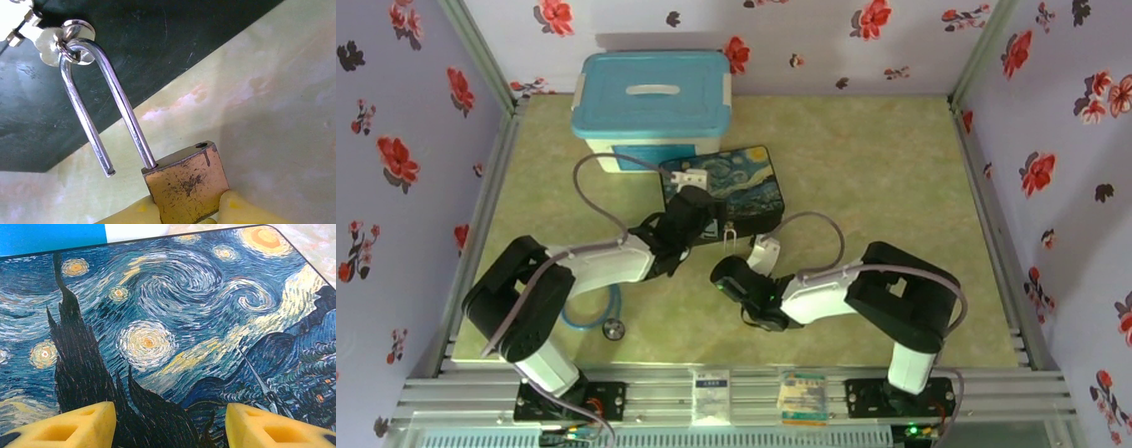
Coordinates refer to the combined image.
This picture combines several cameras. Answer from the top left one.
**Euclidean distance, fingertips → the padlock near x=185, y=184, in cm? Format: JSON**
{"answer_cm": 2}

